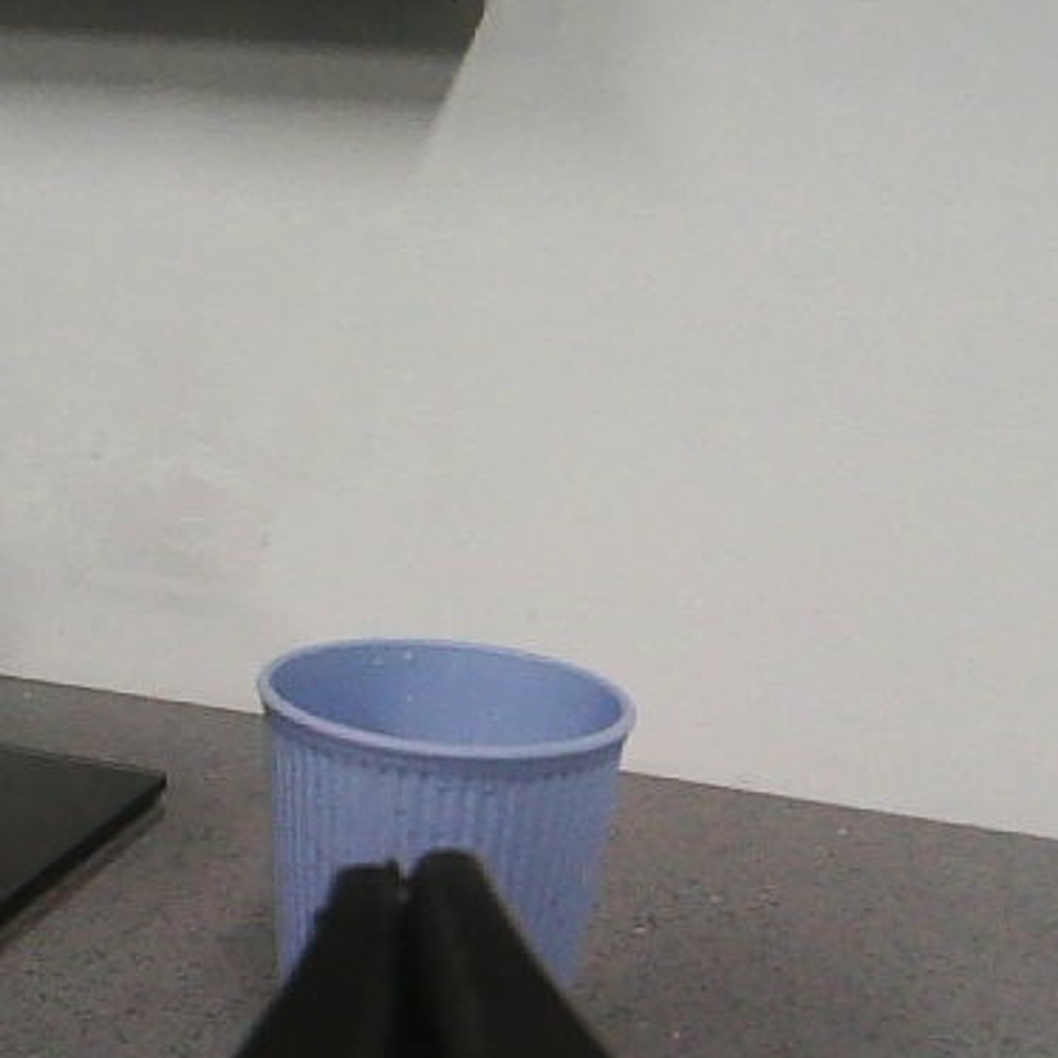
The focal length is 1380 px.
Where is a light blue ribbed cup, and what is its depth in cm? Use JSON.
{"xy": [411, 748], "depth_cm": 26.0}
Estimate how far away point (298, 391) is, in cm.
58.3
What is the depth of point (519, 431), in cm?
56.5
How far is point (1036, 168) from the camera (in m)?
0.501
